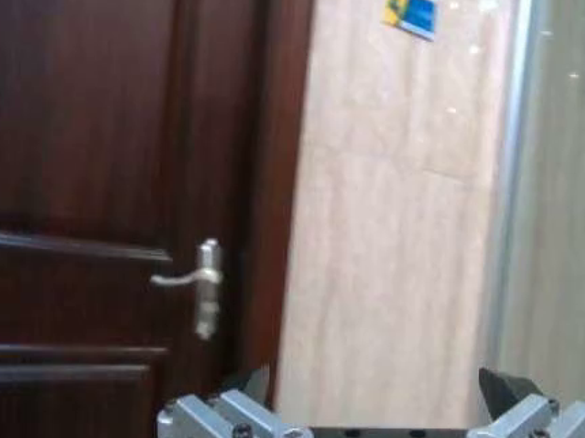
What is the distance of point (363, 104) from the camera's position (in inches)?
34.32

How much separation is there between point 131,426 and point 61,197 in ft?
1.082

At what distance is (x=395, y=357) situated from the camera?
91.2 cm

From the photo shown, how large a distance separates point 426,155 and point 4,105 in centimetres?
75.6

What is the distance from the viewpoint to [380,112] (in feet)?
2.897

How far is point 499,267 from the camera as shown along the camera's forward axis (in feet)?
3.132

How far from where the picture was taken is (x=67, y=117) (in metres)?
0.806

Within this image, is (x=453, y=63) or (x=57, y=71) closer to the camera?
(x=57, y=71)

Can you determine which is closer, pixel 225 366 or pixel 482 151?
pixel 225 366

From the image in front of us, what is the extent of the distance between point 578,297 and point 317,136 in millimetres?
557

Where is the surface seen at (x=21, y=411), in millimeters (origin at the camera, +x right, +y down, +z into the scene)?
(-448, 242, 802)

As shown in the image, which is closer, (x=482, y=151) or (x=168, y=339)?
(x=168, y=339)

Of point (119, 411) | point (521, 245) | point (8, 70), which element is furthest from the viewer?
point (521, 245)

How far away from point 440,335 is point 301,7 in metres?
0.587

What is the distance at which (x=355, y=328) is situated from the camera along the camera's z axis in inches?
34.73

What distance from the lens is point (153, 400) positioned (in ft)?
2.830

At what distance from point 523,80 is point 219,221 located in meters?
0.712

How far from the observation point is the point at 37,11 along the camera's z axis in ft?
2.585

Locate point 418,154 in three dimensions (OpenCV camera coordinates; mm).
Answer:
(268, -104, 914)

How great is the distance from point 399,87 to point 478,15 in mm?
246

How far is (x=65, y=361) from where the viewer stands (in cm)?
81.8

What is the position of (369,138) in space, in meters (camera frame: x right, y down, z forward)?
(0.156, -0.123, 0.877)

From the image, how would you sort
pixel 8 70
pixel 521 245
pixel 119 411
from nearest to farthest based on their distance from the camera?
1. pixel 8 70
2. pixel 119 411
3. pixel 521 245
